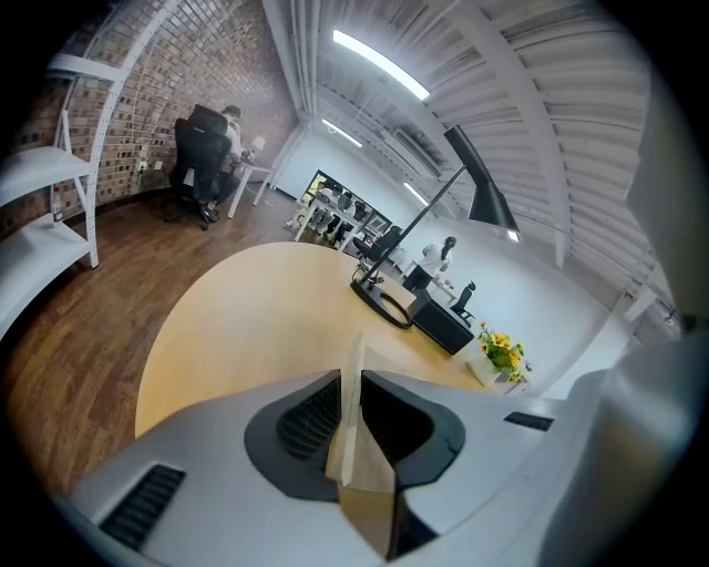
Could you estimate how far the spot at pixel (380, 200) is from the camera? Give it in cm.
The distance from the camera to the spot at pixel (380, 200) is 491 cm.
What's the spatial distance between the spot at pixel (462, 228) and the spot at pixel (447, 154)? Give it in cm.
The spot at pixel (462, 228) and the spot at pixel (447, 154) are 257 cm apart.
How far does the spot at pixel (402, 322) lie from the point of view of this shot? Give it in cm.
The spot at pixel (402, 322) appears at a camera distance of 43 cm.
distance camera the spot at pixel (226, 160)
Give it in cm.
The spot at pixel (226, 160) lies at roughly 111 cm from the camera.
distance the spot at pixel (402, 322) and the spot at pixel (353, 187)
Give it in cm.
The vector from the spot at pixel (402, 322) to the spot at pixel (353, 187) has a length of 521 cm.
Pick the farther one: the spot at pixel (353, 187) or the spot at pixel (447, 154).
Ranking the spot at pixel (353, 187) and the spot at pixel (447, 154) by depth, the farther comes out as the spot at pixel (353, 187).
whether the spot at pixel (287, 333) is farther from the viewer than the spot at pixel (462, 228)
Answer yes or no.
No.
